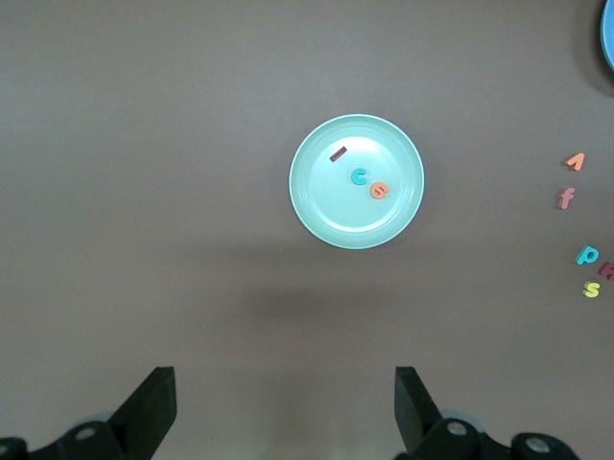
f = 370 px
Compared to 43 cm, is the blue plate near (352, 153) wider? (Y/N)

N

